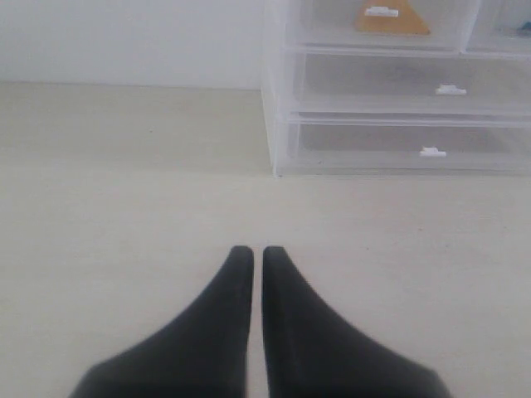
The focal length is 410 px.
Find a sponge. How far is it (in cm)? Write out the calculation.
Location: (392, 19)
Endpoints: (358, 17), (421, 17)
Span in pixels = 421 - 358 = 63 px
Actual span ≈ 5.8 cm
Distance from the camera = focal length * actual span / span in pixels = 410 * 5.8 / 63 = 37.7 cm
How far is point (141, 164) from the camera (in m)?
0.48
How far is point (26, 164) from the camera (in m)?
0.47
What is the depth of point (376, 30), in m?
0.39
